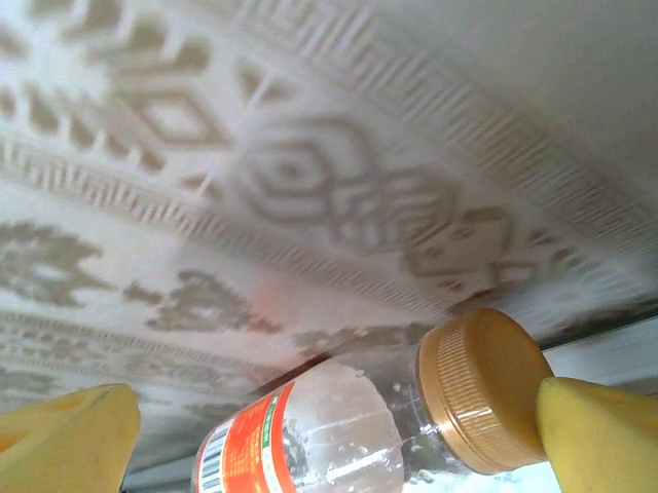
(1) depth from camera for the surface at <62, 231>
Give it in cm.
Solution: approximately 9.2 cm
(2) Which object has the greater depth, the surface at <273, 172> or the surface at <203, 244>?
Solution: the surface at <203, 244>
(3) What's the camera depth reading for the surface at <367, 410>, in cm?
Solution: approximately 11.4 cm
(4) How far off is the surface at <42, 292> from whoever took this picture, in cm?
Solution: approximately 11.8 cm
